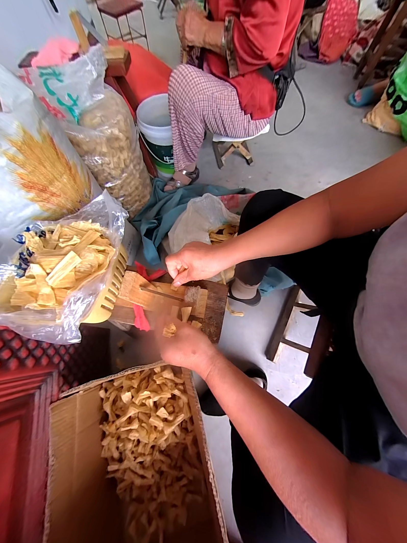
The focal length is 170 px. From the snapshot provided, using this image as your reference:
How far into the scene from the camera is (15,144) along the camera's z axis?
0.315 meters

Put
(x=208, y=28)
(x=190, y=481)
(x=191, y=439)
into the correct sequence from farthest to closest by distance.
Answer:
(x=208, y=28) > (x=190, y=481) > (x=191, y=439)

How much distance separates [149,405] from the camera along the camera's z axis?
0.455 metres

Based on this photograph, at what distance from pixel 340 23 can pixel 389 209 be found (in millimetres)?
2277

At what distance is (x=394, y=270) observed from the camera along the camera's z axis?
0.219 meters

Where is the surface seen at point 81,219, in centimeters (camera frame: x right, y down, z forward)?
(-25.0, -10.7, 35.8)

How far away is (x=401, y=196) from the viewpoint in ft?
0.714

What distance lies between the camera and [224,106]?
0.628 meters

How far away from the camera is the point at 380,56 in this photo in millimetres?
1129

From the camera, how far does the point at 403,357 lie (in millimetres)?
198

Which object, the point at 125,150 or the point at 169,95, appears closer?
the point at 169,95

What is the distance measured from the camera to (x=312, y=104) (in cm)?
120.4

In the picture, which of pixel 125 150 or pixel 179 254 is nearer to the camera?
pixel 179 254

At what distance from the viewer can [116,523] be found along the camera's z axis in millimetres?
489

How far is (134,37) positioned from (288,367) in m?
2.651

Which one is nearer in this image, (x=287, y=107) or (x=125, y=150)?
(x=125, y=150)

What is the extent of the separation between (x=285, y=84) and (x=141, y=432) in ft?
4.077

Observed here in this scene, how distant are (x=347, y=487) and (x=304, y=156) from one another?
1.300m

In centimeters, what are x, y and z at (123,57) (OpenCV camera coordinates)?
(-29.9, -80.0, 65.5)

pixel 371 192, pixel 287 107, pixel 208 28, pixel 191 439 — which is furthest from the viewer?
pixel 287 107

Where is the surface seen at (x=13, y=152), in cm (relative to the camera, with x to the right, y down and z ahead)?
(-34.3, -21.6, 31.7)

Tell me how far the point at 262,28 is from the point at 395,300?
77.5 cm

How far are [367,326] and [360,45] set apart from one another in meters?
2.247
